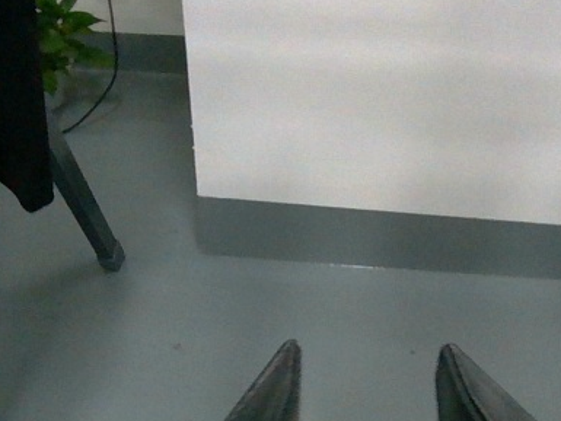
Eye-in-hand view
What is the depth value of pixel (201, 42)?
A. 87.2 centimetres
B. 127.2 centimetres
A.
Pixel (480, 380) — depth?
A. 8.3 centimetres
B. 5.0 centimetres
A.
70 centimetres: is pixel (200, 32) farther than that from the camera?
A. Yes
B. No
A.
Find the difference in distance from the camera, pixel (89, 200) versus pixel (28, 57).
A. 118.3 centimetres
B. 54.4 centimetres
B.
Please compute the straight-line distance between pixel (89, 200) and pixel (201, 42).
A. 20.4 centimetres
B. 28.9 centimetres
B.
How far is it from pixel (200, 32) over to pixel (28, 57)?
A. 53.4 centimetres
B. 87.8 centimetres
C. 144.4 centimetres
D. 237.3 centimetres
A.
